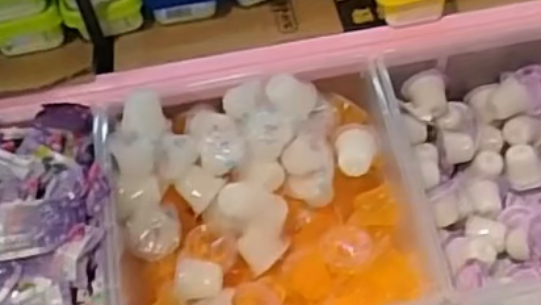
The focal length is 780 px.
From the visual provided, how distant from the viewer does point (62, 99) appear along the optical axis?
0.71 meters

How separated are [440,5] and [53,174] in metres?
0.38

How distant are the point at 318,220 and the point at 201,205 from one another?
0.357 feet

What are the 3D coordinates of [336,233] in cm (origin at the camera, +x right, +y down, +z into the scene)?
(6.0, 7.3, 70.3)

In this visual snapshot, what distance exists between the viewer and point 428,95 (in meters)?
0.75

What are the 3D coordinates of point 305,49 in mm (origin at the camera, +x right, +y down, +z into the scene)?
(33, -97, 733)

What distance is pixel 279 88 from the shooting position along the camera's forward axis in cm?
69.2

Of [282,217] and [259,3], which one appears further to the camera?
[259,3]

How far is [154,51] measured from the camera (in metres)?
0.75

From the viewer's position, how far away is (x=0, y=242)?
643mm

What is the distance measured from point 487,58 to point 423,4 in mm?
103

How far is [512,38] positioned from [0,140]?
482 millimetres

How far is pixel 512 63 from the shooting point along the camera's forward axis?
0.77 m

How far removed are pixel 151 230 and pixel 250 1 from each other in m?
0.24

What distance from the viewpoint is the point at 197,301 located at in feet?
2.22

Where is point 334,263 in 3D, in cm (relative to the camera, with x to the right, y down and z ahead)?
(5.7, 9.8, 69.2)

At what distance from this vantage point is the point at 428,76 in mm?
746

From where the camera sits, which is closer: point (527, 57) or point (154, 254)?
point (154, 254)

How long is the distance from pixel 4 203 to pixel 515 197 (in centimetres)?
47.3

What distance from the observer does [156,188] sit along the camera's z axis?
2.278ft
